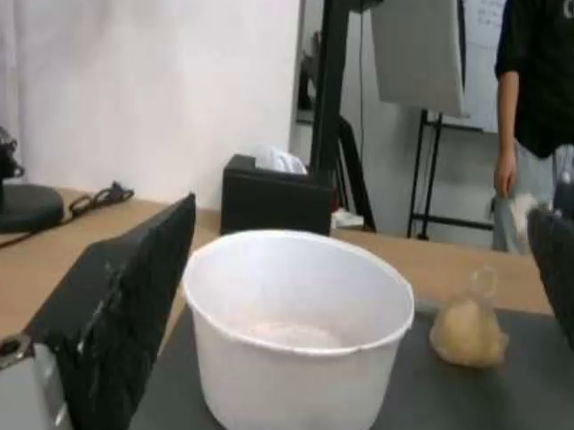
1. Between the spot at pixel (420,113) and the spot at pixel (135,124), how far is it (centimeters)?
From the spot at pixel (135,124) to the spot at pixel (420,113) it is 240 cm.
2. Where along the depth axis is the spot at pixel (16,43), counting from the camera (centimeters)?
The spot at pixel (16,43) sits 87 cm from the camera.
3. Estimate depth: the spot at pixel (135,124). I need it in centimeters.
From the lens, the spot at pixel (135,124) is about 89 cm away.
4. Work out how far the spot at pixel (16,43) is from the spot at pixel (391,132). I need it in centimeters.
The segment joining the spot at pixel (16,43) and the spot at pixel (391,132) has a length of 251 cm.
